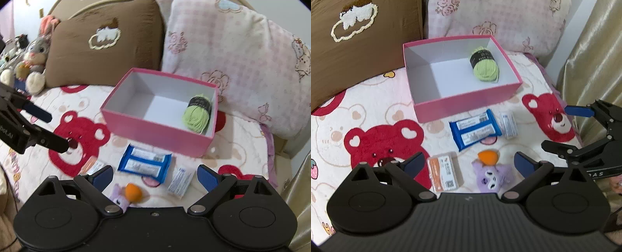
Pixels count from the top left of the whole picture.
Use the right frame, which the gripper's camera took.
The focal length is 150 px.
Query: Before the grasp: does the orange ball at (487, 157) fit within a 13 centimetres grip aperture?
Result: yes
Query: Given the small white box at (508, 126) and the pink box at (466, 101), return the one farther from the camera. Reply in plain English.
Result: The small white box, I'd say.
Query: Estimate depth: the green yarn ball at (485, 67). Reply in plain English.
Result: 42.0 centimetres or so.
